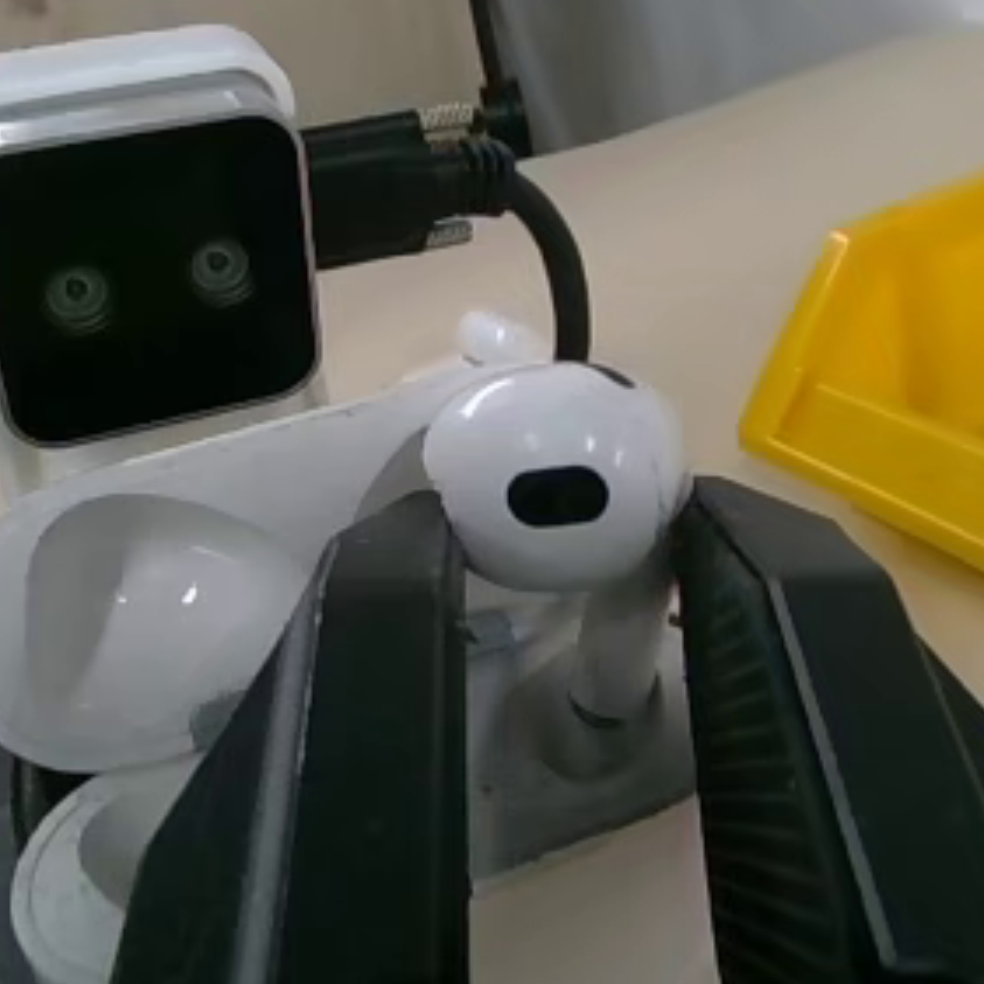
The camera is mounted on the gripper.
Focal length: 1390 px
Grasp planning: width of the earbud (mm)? 18 mm
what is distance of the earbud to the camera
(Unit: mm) 96 mm
